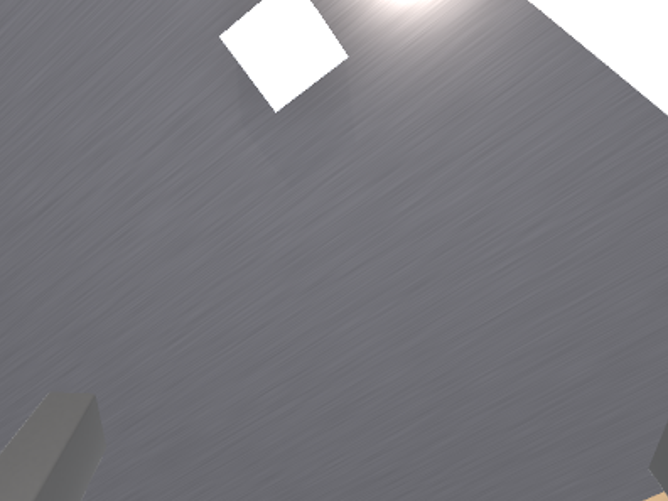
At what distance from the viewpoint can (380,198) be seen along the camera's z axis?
0.361 metres

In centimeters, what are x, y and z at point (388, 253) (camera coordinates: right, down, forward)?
(3.9, 0.2, 37.8)

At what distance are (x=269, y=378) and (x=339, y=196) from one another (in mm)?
165

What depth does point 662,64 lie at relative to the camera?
32.9cm

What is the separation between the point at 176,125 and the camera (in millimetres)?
338

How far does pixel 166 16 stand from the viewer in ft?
1.022

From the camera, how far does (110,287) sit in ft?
1.265

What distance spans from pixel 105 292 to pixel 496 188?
29.8 centimetres

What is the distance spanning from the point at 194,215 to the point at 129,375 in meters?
0.155

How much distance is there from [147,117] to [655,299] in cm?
38.6

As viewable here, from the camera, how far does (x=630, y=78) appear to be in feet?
1.089

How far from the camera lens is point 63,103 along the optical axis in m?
0.331

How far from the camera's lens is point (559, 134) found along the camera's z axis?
1.135 ft

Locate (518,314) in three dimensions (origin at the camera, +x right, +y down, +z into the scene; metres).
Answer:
(0.139, 0.048, 0.400)

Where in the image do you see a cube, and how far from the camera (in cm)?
(284,44), 27.4 cm
